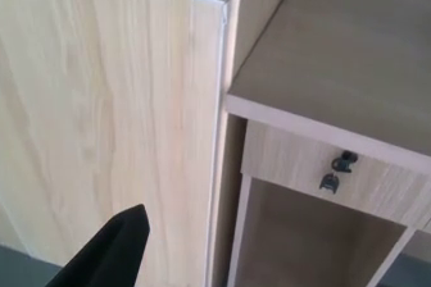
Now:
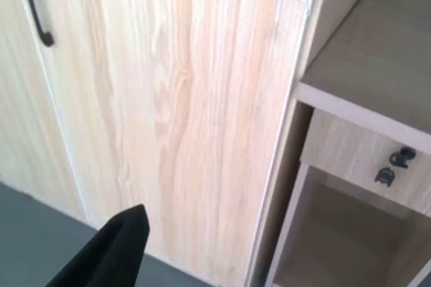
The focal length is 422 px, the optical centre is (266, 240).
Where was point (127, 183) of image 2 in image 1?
[63, 212]
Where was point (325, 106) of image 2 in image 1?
[258, 117]
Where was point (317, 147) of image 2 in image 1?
[256, 159]
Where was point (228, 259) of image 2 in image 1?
[183, 276]
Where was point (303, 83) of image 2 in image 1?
[231, 95]
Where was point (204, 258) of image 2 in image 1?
[158, 278]
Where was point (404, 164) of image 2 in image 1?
[347, 169]
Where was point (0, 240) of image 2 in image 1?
out of view
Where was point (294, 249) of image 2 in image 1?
[252, 255]
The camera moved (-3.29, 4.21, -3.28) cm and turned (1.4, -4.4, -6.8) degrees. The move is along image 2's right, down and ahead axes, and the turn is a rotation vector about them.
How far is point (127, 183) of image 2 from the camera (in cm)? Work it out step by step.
Same point in image 1: (63, 212)
Lens distortion: small
With the camera's turn undone = (63, 212) rotated by (-1.4, 4.4, 6.8) degrees = (106, 202)
Shift in x = 106 - 127 = -21 px
Pixels from centre = 106 - 266 = -160 px
Depth = (focal length × move right - pixels from centre × move ahead) / shift = (422 × (-3.29) - (-160) × (-3.28)) / (-21) = (-1388.38 - 524.8) / (-21) = -1913.18 / (-21) = 91.1 cm
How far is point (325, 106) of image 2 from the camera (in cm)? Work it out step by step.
Same point in image 1: (258, 117)
Lens distortion: small
With the camera's turn undone = (258, 117) rotated by (-1.4, 4.4, 6.8) degrees = (304, 130)
Shift in y = 130 - 106 = 24 px
Pixels from centre = 130 - 240 = -110 px
Depth = (focal length × move down - pixels from centre × move ahead) / shift = (422 × 4.21 - (-110) × (-3.28)) / 24 = (1776.62 - 360.8) / 24 = 1415.82 / 24 = 59.0 cm
